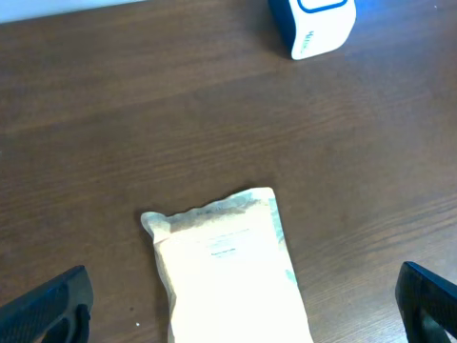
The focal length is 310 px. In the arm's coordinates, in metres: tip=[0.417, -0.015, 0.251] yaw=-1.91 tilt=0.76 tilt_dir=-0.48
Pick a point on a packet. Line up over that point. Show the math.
Packet: at (223, 258)
Going straight down, the gripper lands at: (214, 269)
Offset right in the picture ≈ 0.009 m
Offset up in the picture ≈ 0.012 m
Picture right, in the arm's axes = (cos(yaw), sin(yaw)) = (cos(-1.91), sin(-1.91)) = (-0.333, -0.943)
Picture up, in the arm's axes = (-sin(yaw), cos(yaw)) = (0.943, -0.333)
Move = offset right × picture right + offset up × picture up = 0.009 × (-0.333, -0.943) + 0.012 × (0.943, -0.333) = (0.008, -0.012) m
Target = tip + move = (0.417, -0.015) + (0.008, -0.012) = (0.425, -0.027) m
Distance to move = √(0.008² + (-0.012)²) = 0.014 m
Lined up to begin with (within 0.02 m)? 0.014 < 0.02, so yes
